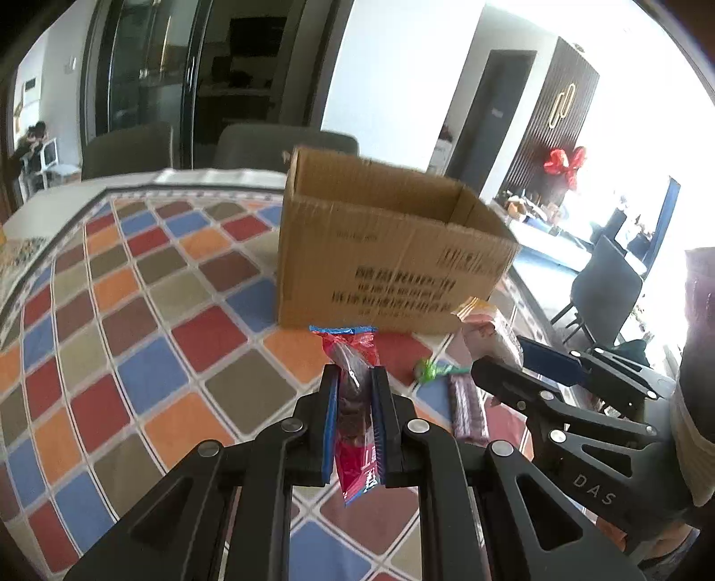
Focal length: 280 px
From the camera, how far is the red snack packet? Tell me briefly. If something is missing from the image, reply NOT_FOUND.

Along the camera's viewing axis, the red snack packet is 11 cm out.

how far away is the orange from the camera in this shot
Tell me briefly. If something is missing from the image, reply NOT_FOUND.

NOT_FOUND

